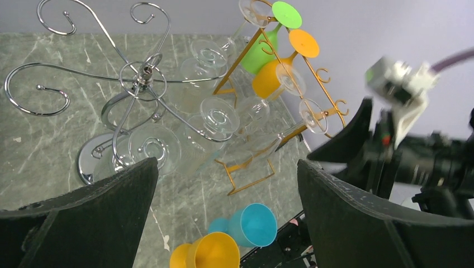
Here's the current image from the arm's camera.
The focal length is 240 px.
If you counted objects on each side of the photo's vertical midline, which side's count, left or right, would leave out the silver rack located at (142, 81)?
right
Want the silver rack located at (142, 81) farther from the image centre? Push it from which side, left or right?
right
